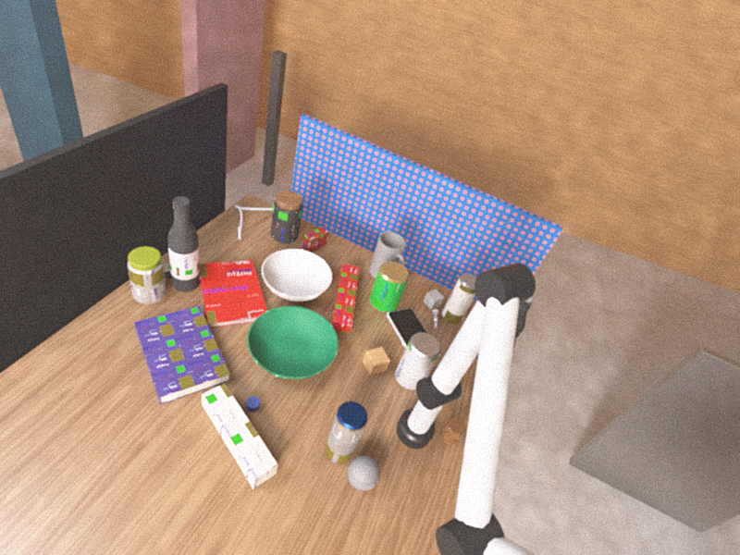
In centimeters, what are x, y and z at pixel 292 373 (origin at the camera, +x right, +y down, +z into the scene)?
(-15.9, 19.6, 95.1)

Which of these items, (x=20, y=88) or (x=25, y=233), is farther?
(x=20, y=88)

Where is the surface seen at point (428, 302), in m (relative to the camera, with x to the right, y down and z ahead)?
(0.151, 0.065, 1.191)

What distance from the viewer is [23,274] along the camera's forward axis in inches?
34.81

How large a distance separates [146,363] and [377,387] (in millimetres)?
464

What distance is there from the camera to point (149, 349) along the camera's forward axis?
35.36 inches

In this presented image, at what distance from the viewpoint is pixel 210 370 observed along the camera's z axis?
0.895 metres

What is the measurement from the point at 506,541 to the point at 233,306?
2.361ft

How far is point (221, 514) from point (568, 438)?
5.996ft

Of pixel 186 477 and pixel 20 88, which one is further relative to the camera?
pixel 20 88

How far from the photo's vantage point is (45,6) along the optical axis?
1.414 meters

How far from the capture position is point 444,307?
118.0 cm

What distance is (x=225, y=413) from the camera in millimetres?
824

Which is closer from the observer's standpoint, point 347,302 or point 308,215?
point 347,302

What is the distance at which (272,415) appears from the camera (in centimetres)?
88.3

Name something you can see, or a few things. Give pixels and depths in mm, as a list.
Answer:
- cube [433, 299]: 1173 mm
- box [345, 299]: 1098 mm
- bowl [292, 342]: 1011 mm

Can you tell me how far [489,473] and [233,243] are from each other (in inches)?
34.45

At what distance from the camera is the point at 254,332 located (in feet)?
3.195
